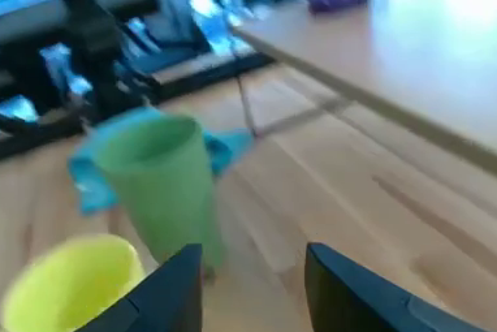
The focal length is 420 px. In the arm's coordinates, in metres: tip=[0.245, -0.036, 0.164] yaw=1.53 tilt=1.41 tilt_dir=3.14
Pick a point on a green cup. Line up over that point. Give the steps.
Green cup: at (164, 175)
Where the gripper would land: below the image
Gap right in the image: about -0.065 m
Gap up in the image: about 0.176 m
Image right, in the arm's axes = (cos(yaw), sin(yaw)) = (cos(1.53), sin(1.53)) = (0.041, 0.999)
Image up, in the arm's axes = (-sin(yaw), cos(yaw)) = (-0.999, 0.041)
Move = gap right * image right + gap up * image up = -0.065 * (0.041, 0.999) + 0.176 * (-0.999, 0.041) = (-0.178, -0.058) m
Goal = tip + move = (0.245, -0.036) + (-0.178, -0.058) = (0.067, -0.094) m
Distance to move = sqrt((-0.178)^2 + (-0.058)^2) = 0.187 m
Lined up before moving (within 0.02 m)? 0.187 >= 0.02, so no
